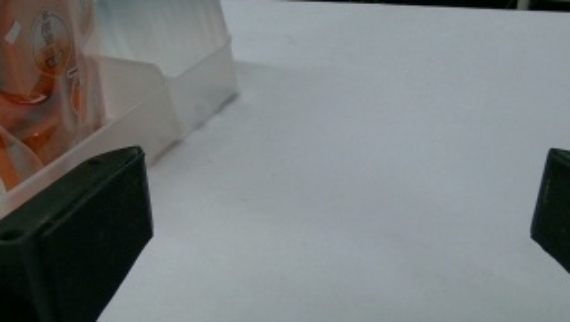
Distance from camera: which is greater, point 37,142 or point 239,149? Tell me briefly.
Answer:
Point 239,149 lies farther out.
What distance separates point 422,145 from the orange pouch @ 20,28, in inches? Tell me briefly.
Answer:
The distance is about 9.4 inches.
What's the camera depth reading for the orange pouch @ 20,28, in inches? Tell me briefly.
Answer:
Around 7.9 inches.
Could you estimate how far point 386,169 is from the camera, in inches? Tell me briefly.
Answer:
That's 9.8 inches.
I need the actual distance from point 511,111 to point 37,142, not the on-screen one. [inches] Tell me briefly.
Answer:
I get 11.9 inches.
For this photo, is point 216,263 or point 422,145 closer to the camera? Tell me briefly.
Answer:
Point 216,263 is nearer.
